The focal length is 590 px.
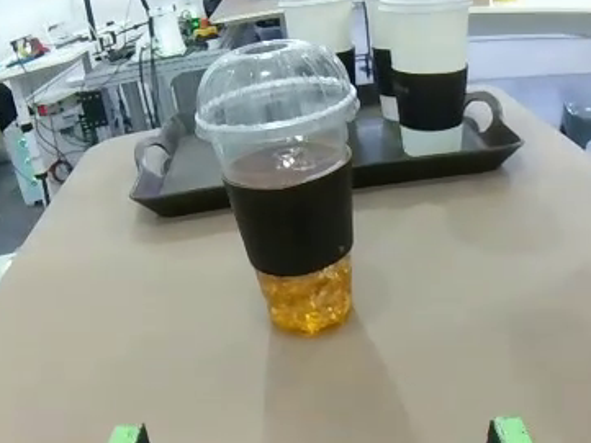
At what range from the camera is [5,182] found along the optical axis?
3519 millimetres

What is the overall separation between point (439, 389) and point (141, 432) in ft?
0.74

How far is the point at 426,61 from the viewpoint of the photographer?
21.15 inches

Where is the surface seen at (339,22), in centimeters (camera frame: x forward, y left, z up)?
(66.1, -4.9, 23.2)

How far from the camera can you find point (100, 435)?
0.31 metres

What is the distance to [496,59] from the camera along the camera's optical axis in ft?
14.32

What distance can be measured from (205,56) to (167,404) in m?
2.07

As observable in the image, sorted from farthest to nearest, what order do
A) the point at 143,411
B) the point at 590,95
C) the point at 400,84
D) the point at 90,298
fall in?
the point at 590,95, the point at 400,84, the point at 90,298, the point at 143,411

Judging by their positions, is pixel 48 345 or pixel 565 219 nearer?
pixel 48 345

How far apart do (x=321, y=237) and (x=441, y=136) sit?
0.29 meters

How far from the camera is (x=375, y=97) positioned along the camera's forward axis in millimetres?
791

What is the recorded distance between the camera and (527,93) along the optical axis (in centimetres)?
370.7

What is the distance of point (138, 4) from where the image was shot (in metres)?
2.63

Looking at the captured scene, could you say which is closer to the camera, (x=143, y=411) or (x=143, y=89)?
(x=143, y=411)

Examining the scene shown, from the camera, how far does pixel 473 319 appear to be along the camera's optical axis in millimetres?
361

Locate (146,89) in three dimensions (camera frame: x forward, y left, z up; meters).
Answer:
(2.339, 0.609, 0.546)

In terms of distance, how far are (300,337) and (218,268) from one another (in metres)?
0.12

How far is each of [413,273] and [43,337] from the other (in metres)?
0.28

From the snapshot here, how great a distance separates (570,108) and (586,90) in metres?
1.82

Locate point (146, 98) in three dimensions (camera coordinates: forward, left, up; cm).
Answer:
(237.6, 61.7, 51.2)

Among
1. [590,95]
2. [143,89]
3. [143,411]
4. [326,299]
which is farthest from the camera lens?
[590,95]

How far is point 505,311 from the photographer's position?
0.36 meters

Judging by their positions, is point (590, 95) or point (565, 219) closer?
point (565, 219)
